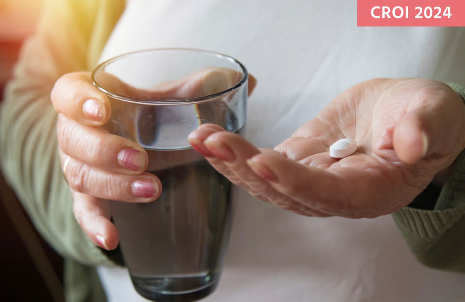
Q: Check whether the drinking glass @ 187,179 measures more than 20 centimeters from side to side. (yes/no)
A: no
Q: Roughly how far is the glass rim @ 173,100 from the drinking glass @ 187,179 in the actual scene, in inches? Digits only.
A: 2
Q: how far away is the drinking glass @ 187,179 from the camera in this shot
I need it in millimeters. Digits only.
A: 253
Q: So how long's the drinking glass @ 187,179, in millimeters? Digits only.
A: 144
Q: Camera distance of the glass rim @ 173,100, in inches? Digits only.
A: 9
